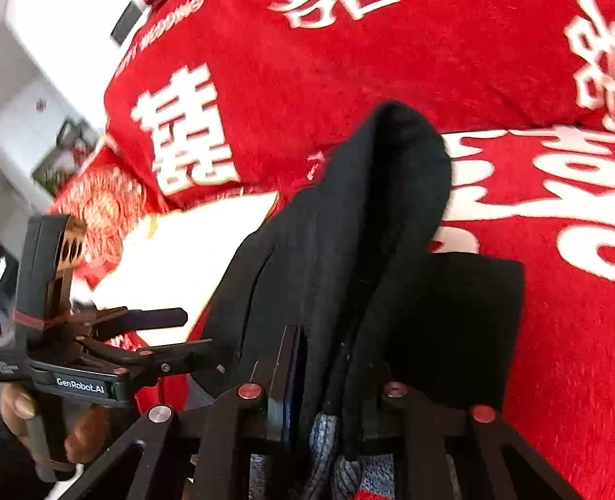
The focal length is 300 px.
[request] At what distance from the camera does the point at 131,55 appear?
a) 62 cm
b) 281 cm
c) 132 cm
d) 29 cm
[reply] a
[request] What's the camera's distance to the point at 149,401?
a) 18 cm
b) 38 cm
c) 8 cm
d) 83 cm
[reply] b
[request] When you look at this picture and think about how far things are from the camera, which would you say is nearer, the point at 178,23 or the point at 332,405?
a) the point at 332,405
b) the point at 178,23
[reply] a
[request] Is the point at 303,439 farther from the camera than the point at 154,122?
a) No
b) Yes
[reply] a
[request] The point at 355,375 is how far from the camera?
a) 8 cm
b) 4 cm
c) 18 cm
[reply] a
